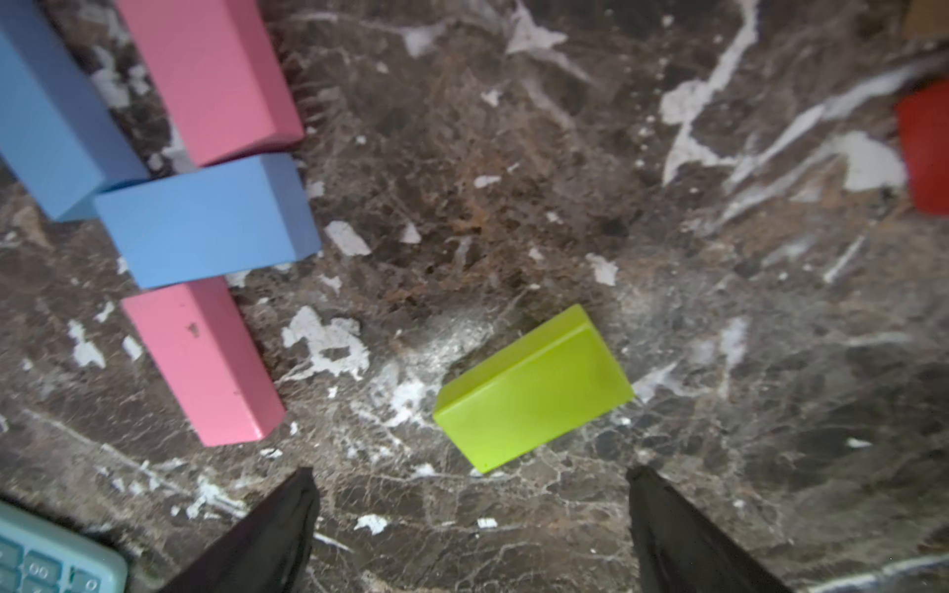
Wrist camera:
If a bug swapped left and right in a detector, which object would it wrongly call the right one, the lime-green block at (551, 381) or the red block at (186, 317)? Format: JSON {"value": "the red block"}
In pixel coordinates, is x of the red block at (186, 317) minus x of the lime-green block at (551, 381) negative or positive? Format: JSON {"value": "negative"}
